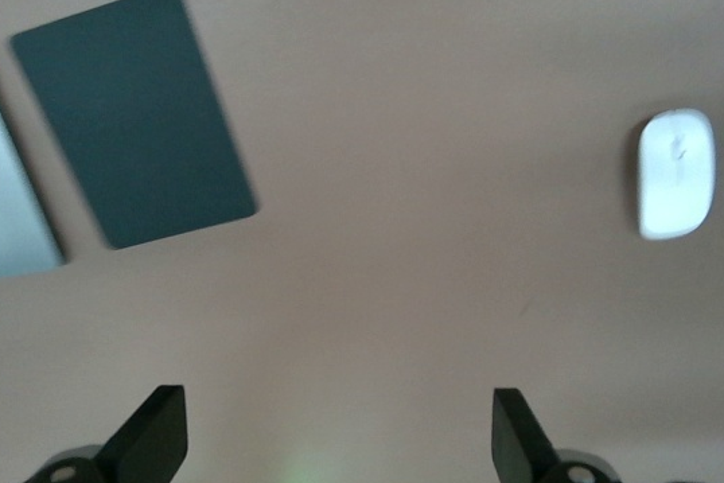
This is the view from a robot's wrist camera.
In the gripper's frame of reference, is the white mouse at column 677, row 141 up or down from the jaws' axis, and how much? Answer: up 10.2 cm
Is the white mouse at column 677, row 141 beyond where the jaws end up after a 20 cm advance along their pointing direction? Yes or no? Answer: yes
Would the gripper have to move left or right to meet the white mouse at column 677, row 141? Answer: right
